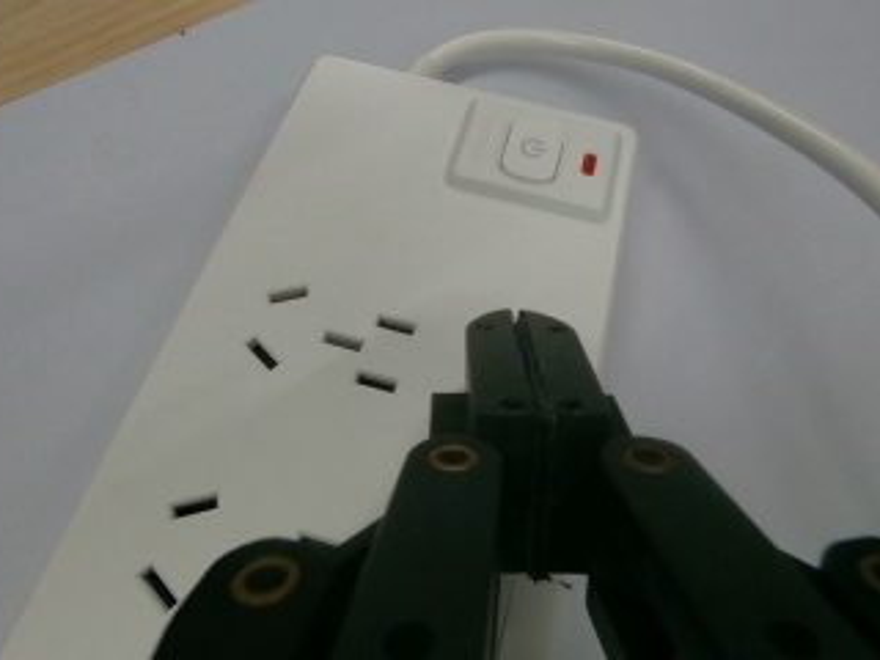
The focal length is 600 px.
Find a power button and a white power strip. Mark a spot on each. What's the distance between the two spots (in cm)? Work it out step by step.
Power button: at (532, 152), depth ≈ 13.9 cm
White power strip: at (435, 199), depth ≈ 13.4 cm
Offset in the image plane ≈ 2.5 cm
Depth offset = 13.9 - 13.4 = 0.5 cm
Total distance = √(offset in the image plane² + depth offset²) = √(2.5² + 0.5²) = 2.5 cm
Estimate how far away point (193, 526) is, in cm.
10.2
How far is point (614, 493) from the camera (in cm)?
6.9
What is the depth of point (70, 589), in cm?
9.7
